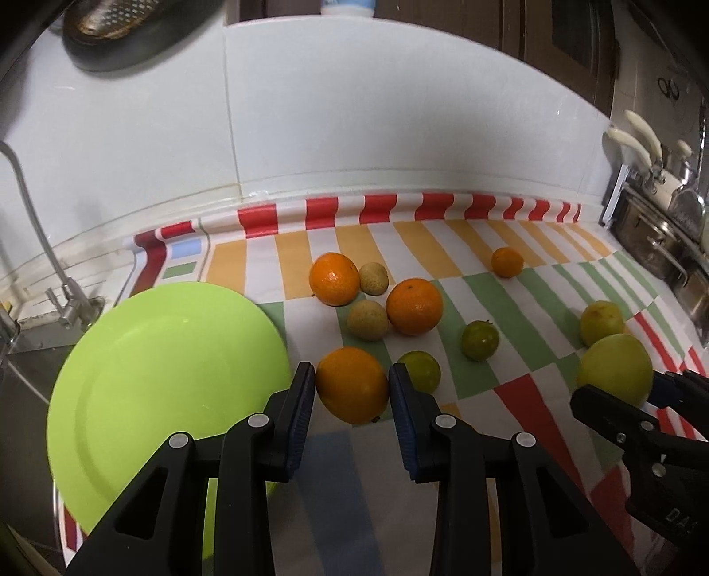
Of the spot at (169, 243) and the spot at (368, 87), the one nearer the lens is the spot at (368, 87).
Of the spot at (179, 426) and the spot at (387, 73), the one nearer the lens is the spot at (179, 426).
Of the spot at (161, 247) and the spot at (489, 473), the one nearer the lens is the spot at (489, 473).
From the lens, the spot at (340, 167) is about 0.283 m away.
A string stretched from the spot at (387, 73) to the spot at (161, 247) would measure 0.327 m.
